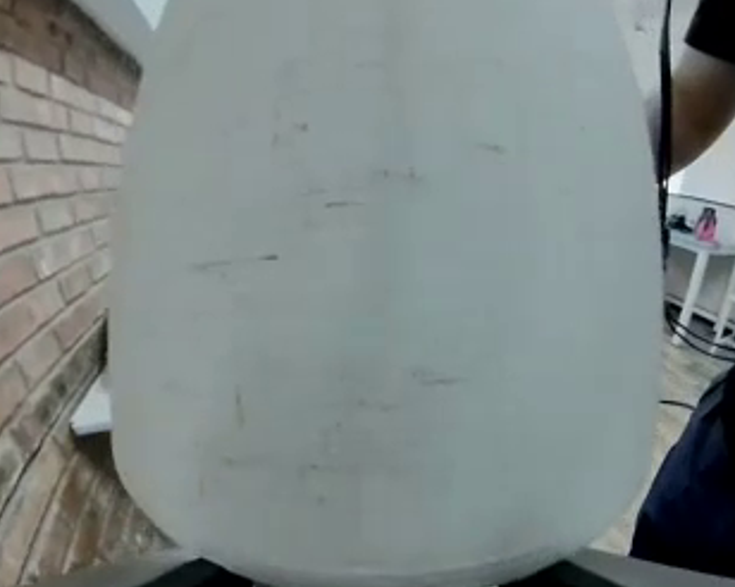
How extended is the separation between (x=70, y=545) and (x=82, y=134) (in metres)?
0.758

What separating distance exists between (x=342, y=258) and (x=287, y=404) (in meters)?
0.024

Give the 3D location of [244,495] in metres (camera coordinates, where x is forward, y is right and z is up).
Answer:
(0.056, -0.022, -0.035)

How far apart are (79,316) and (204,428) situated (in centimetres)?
69.0

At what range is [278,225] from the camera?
0.054 m

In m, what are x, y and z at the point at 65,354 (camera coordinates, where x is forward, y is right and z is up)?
(0.479, -0.480, -0.078)

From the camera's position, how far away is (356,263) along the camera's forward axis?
2.04 inches

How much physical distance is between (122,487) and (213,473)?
27.74 inches

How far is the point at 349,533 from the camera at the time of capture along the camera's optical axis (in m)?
0.051

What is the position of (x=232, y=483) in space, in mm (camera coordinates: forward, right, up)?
(57, -24, -33)

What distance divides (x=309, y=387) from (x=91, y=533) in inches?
24.54

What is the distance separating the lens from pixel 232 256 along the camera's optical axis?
0.055m

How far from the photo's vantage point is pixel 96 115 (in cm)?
71.6

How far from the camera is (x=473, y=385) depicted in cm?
5.0

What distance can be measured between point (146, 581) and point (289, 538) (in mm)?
43

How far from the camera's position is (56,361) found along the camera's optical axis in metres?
0.449

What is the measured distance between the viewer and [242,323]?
55 millimetres

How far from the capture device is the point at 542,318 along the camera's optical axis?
5.2 cm
